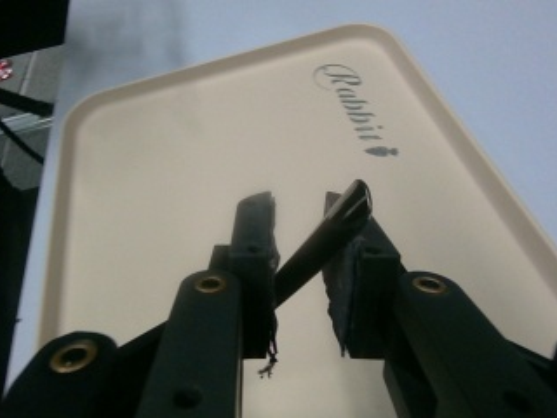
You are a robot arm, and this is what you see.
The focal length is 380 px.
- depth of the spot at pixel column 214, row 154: 26.4 cm
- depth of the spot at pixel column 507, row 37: 29.7 cm
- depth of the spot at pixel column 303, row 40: 30.8 cm
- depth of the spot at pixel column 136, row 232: 23.6 cm
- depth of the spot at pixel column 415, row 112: 26.2 cm
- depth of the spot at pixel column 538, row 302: 18.7 cm
